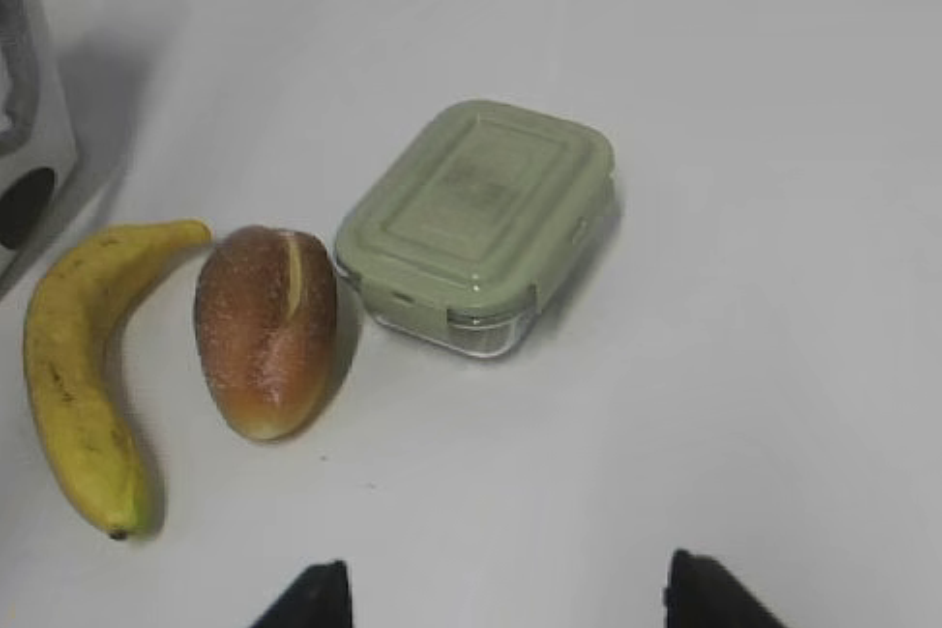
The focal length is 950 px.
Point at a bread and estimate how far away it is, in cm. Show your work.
Position in the image: (264, 310)
Edge pixels: (264, 227), (264, 439)
Apparent span = 439 - 227 = 212 px
Physical span ≈ 10.3 cm
Depth = focal length × physical span / apparent span = 950 × 10.3 / 212 = 46.2 cm
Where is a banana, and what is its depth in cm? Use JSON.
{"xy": [91, 288], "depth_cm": 47.2}
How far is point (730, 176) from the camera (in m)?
0.542
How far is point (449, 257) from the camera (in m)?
0.433
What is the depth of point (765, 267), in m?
0.499
